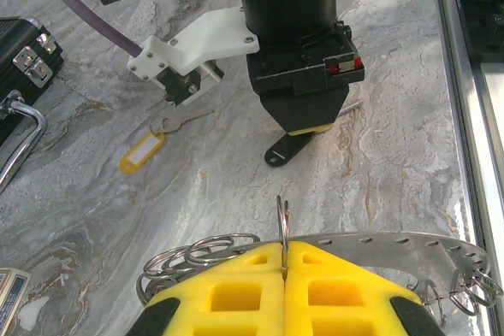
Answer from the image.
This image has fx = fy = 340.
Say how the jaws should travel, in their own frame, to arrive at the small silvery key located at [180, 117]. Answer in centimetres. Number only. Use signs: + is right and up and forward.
-9.7, -5.0, 23.0
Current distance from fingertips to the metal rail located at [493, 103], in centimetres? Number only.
26.1
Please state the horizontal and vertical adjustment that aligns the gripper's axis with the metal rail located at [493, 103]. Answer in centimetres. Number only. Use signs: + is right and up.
17.4, -2.2
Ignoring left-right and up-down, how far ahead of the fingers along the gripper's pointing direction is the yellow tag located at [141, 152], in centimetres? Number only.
19.8
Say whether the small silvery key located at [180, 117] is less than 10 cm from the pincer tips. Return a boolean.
False
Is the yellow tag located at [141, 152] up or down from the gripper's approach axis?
down
